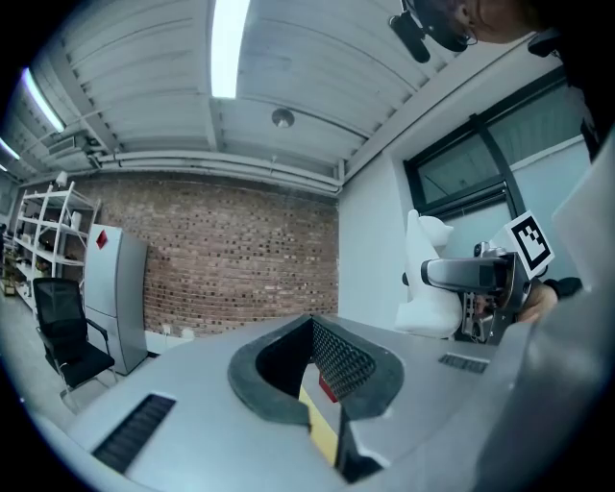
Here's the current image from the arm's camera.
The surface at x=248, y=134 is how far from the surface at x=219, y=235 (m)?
1.292 m

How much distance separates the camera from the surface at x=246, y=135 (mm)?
1436 mm

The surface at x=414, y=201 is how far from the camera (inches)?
50.8 in

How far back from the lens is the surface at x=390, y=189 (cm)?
132.1 cm

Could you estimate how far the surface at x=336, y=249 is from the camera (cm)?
215.3 cm

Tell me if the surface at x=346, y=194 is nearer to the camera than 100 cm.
No

